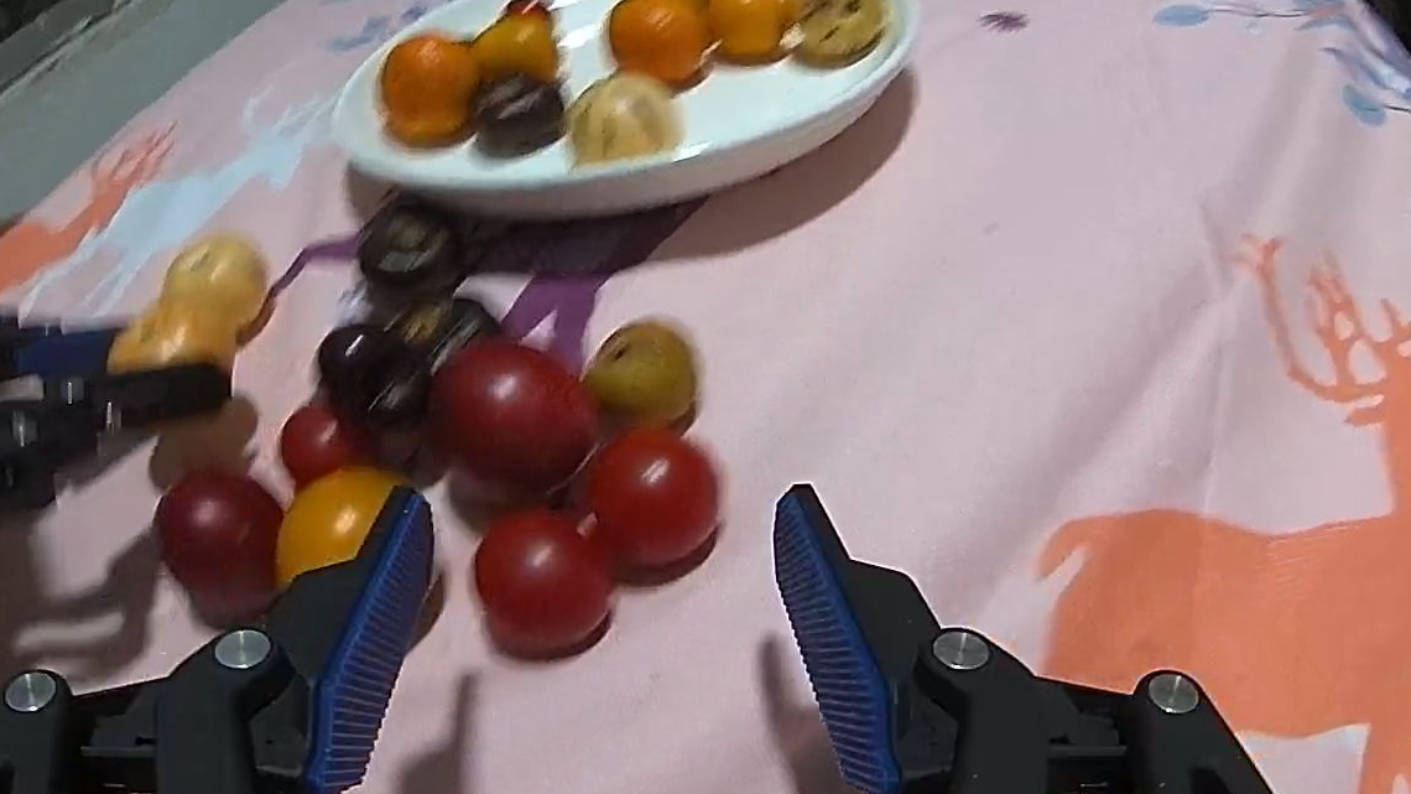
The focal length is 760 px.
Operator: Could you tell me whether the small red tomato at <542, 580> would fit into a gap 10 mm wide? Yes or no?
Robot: No
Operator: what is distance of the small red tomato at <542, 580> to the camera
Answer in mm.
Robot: Approximately 145 mm
